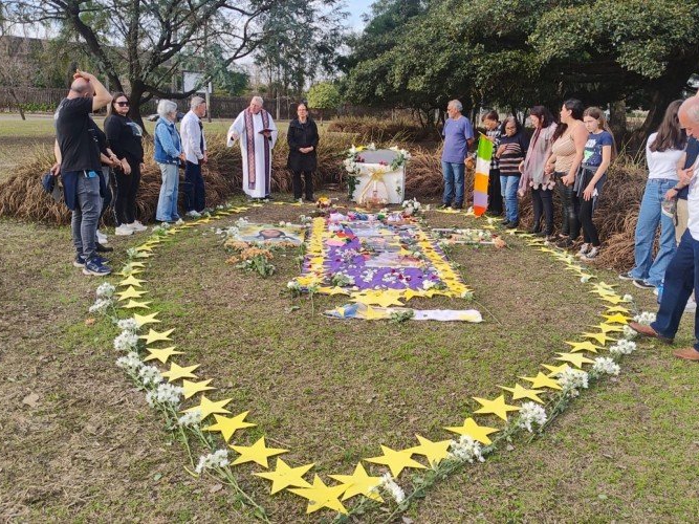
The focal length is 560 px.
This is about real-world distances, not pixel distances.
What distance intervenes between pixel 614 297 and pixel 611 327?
0.83 metres

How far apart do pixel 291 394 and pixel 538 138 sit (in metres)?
4.97

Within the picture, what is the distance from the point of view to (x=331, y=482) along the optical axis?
2.48 metres

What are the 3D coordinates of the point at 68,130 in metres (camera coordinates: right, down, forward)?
(-2.42, -1.13, 4.80)

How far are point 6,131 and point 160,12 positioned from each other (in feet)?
34.3

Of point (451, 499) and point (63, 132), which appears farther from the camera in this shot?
point (63, 132)

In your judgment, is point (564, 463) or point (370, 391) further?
point (370, 391)

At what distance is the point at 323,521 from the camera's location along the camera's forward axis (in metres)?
2.26

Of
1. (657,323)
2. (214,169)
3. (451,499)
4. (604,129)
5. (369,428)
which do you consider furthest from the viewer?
(214,169)

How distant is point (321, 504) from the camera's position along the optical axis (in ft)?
7.64

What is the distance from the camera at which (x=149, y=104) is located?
35.0 meters

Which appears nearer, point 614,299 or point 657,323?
point 657,323

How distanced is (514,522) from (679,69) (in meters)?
11.8

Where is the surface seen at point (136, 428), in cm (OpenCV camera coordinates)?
(-107, 84, 282)

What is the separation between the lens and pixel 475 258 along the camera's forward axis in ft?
20.2

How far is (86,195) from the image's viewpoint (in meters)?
5.05

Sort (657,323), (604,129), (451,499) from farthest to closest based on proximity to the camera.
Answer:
(604,129)
(657,323)
(451,499)

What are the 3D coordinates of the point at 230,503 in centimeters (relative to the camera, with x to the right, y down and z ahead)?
(-50, 100, 233)

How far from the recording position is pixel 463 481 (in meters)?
2.50

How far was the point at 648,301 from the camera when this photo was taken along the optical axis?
496 centimetres

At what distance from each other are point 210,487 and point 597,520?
1609 mm

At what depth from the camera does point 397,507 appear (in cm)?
233

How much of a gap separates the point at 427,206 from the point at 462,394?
591cm
